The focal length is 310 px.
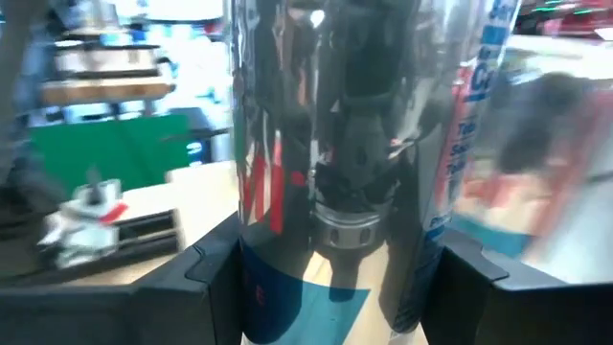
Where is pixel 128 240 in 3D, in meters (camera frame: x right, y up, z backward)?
(-0.229, -0.091, -0.402)

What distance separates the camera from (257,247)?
0.233 feet

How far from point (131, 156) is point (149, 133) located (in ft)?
0.380

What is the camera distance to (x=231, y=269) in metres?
0.072

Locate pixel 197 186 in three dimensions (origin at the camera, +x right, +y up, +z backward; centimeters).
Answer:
(-9.9, -1.5, -28.5)

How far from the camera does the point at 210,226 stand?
0.764ft

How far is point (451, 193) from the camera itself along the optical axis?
6.5cm

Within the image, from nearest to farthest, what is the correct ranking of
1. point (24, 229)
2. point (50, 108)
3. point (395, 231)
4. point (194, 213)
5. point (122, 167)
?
point (395, 231) < point (194, 213) < point (24, 229) < point (50, 108) < point (122, 167)

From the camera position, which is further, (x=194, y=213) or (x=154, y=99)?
(x=154, y=99)

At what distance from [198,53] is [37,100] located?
255.2cm

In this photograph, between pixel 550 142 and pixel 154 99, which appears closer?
pixel 550 142

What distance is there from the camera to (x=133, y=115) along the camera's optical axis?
1.237 metres

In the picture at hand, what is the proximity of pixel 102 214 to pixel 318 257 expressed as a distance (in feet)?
1.557

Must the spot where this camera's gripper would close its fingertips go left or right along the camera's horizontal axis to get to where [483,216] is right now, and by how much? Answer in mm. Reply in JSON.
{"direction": "right", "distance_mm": 66}

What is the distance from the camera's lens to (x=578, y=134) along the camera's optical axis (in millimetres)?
114

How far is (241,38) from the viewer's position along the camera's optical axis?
0.058 meters

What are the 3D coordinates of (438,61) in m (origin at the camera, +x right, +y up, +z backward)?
(0.022, 0.018, -0.052)

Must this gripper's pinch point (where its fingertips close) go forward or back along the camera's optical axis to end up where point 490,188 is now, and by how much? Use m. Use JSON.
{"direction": "forward", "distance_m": 0.019}

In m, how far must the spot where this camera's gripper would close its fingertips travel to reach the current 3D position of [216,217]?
0.158

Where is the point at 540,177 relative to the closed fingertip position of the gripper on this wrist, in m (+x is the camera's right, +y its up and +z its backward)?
(0.082, 0.015, -0.012)

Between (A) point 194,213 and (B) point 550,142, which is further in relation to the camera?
(A) point 194,213

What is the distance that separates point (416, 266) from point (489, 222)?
84 mm

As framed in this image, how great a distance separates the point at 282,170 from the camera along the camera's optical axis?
61mm

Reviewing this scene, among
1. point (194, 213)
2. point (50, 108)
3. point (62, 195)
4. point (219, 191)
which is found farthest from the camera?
point (50, 108)

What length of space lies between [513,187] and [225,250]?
0.115 m

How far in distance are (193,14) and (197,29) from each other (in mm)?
267

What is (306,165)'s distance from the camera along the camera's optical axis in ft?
0.194
